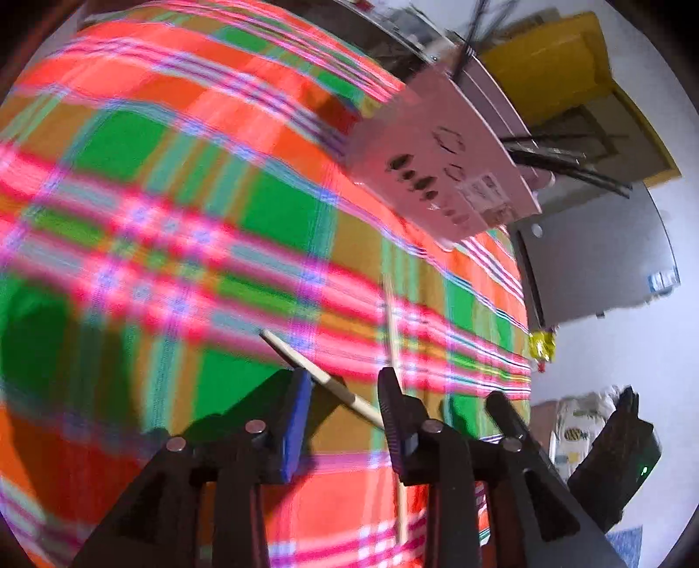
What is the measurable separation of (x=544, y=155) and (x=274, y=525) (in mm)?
285

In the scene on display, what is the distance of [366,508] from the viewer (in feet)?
0.421

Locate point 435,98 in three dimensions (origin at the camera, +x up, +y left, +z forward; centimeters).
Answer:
(13.0, -5.6, 12.5)

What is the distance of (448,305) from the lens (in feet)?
0.763

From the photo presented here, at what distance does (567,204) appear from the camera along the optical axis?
76.98 inches

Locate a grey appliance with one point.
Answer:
[599,262]

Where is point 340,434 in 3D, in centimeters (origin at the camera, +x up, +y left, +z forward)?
(-6.9, 0.3, 13.3)

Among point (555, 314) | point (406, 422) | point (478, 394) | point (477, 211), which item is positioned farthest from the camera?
point (555, 314)

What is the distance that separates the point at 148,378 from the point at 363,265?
0.140 metres

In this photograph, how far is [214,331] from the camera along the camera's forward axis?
0.351 feet

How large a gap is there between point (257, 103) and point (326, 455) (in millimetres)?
230

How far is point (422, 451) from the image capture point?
6.8 cm

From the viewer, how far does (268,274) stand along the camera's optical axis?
131 mm

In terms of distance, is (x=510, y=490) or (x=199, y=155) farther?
(x=199, y=155)

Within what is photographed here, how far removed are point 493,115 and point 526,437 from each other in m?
0.244

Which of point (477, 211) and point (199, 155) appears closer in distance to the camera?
point (199, 155)

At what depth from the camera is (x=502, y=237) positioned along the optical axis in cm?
41.4

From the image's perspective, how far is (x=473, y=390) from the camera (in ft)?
0.760
